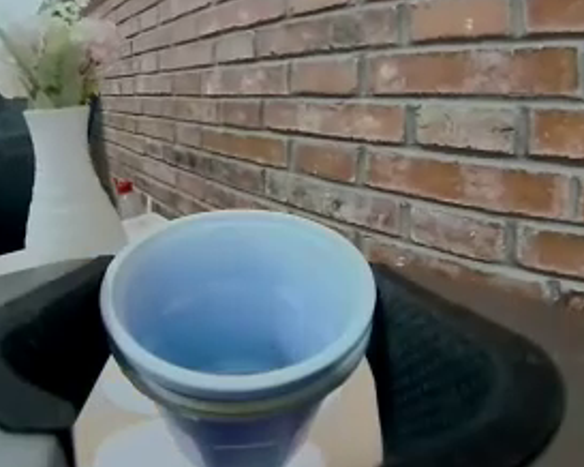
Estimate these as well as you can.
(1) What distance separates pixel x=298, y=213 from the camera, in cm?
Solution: Roughly 53.0 cm from the viewpoint.
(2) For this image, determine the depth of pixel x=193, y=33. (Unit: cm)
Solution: Pixel x=193, y=33 sits about 54.6 cm away.
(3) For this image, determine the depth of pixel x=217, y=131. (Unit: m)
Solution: Roughly 0.597 m.
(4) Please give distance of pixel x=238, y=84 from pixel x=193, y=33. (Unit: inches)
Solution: About 7.1 in apart.
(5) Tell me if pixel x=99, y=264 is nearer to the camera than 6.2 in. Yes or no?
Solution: Yes
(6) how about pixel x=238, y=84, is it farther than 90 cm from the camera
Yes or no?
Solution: No
